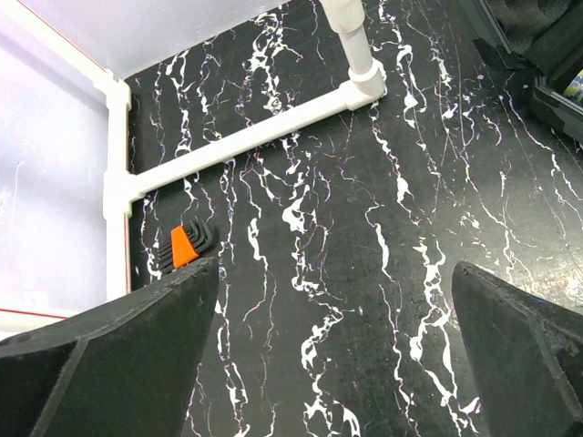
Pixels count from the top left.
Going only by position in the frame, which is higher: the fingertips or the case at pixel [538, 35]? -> The case at pixel [538, 35]
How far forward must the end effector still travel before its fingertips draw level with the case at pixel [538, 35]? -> 28.4 cm
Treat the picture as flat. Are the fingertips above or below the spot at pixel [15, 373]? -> Above
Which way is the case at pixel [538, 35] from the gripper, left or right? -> Right
